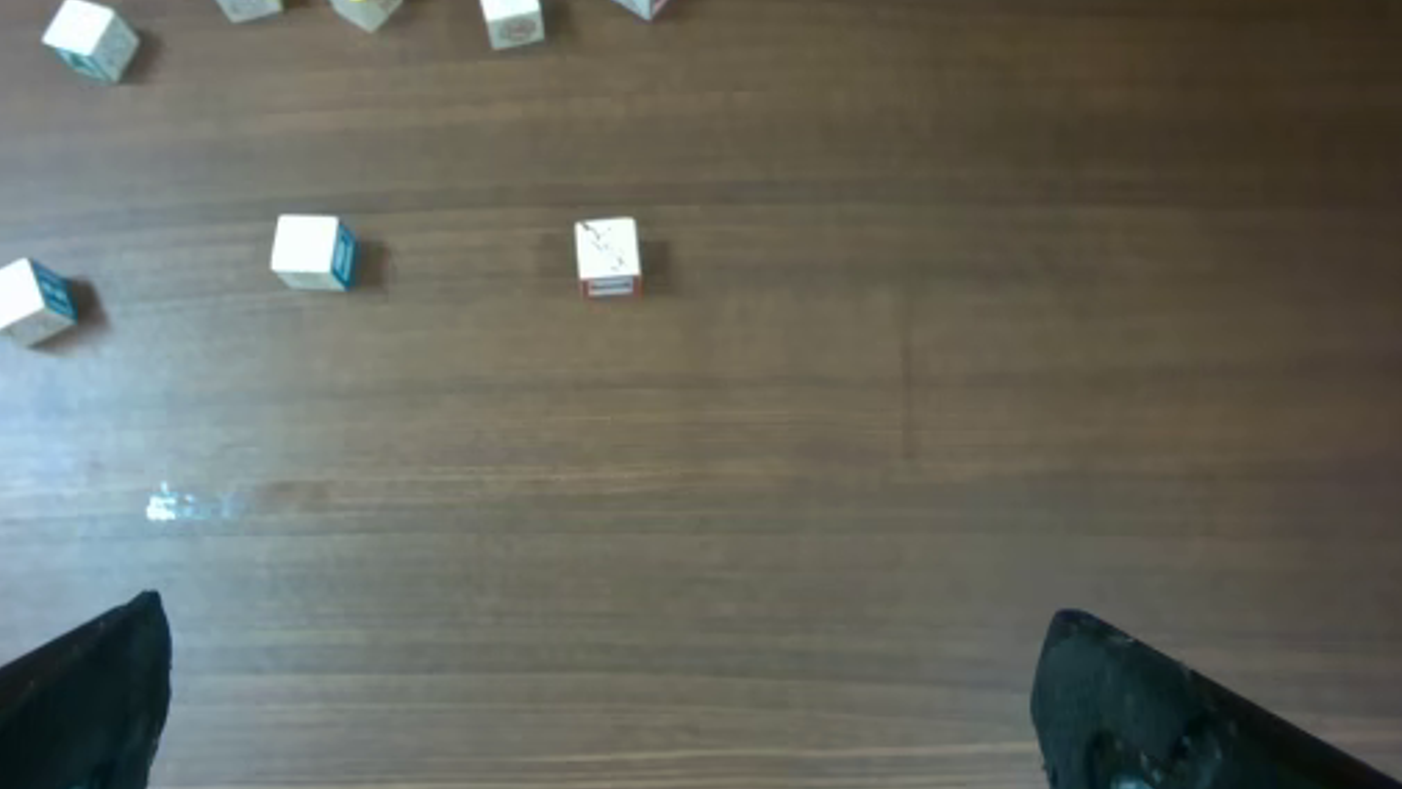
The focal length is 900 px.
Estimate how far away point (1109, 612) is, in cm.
41.7
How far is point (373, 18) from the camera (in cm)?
51.0
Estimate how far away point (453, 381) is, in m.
0.455
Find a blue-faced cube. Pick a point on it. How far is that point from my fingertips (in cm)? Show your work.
Where the fingertips would meet: pixel (600, 653), depth ≈ 9.5 cm
Blue-faced cube: pixel (20, 293), depth ≈ 44.2 cm
Ahead = object depth - fingertip depth = 44.2 - 9.5 = 34.7 cm
Right of the fingertips ≈ -28.7 cm
Down from the fingertips ≈ -4.9 cm
Distance = √(ahead² + right² + down²) = √(34.7² + (-28.7)² + (-4.9)²) = 45.3 cm
